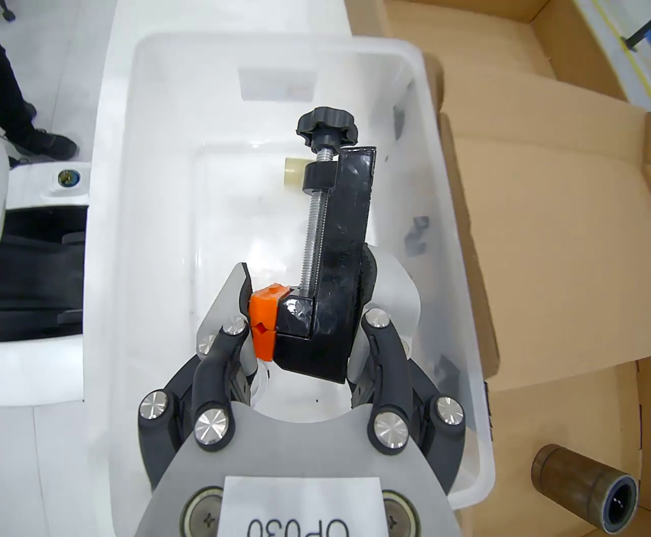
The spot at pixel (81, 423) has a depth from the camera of 0.80 m.
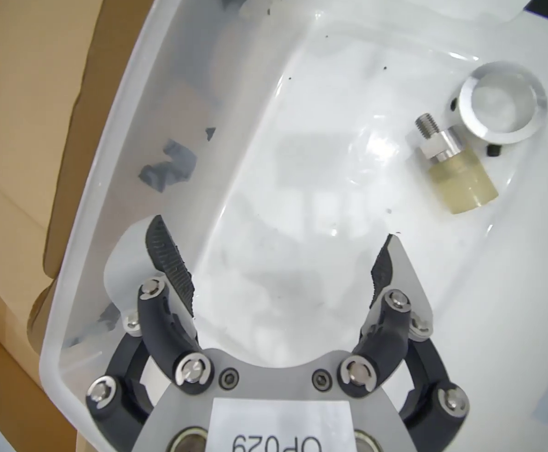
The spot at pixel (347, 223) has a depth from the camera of 0.16 m.
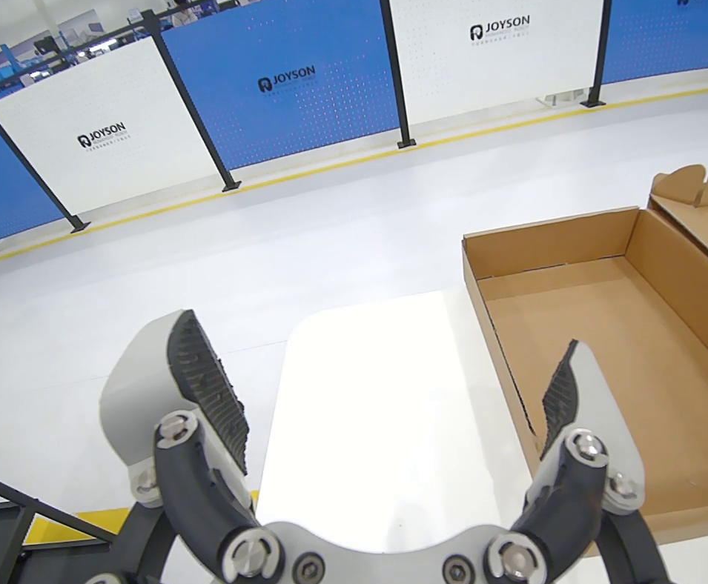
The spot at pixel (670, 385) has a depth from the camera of 0.28 m.
